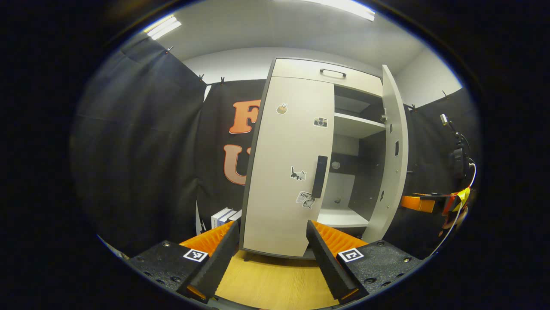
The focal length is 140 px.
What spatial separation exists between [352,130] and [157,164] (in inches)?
46.01

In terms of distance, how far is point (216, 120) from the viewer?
3.450ft

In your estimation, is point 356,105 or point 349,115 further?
point 349,115

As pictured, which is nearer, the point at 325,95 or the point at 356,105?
the point at 325,95

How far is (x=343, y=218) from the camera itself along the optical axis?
0.489 m

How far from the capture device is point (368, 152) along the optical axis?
56.4cm

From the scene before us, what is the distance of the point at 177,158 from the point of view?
86.1 centimetres

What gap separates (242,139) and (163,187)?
73.6cm

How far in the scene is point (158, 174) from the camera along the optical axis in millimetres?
682

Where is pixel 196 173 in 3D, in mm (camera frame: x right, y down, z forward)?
(-670, 158, 1039)

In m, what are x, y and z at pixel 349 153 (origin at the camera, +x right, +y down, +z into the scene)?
(0.435, -0.026, 0.716)

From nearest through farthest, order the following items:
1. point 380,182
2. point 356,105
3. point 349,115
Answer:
point 380,182, point 356,105, point 349,115

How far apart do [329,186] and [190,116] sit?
46.42 inches

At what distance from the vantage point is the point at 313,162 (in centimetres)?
43.7

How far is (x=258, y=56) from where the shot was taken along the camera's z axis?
109.3 cm

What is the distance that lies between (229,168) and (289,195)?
70.3cm

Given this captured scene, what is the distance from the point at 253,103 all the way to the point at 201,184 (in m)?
0.881

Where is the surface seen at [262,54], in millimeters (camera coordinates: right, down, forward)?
(-130, -1271, 1093)

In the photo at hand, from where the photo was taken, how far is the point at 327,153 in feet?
1.415

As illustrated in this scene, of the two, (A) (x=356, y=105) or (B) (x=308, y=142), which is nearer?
(B) (x=308, y=142)

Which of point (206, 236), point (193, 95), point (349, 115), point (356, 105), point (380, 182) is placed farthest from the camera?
point (193, 95)

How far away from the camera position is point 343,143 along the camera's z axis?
72.4 centimetres

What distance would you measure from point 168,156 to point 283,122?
85.7cm
